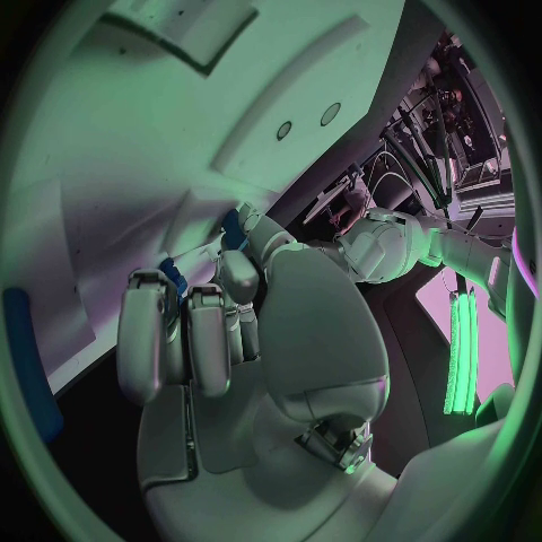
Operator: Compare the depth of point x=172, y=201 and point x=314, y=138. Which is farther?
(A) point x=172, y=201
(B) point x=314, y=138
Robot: B
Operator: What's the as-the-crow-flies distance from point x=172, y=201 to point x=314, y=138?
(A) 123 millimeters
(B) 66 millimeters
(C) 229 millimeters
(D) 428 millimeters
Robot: A
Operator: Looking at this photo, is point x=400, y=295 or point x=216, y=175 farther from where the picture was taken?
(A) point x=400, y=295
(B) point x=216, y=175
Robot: A
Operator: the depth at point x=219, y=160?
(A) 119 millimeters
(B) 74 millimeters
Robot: B
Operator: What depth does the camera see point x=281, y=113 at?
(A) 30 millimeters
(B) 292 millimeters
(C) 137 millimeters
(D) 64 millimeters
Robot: D
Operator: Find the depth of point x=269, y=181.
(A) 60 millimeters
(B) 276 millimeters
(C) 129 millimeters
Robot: C
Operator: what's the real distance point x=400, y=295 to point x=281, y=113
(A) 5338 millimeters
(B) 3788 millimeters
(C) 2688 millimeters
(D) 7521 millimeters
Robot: C
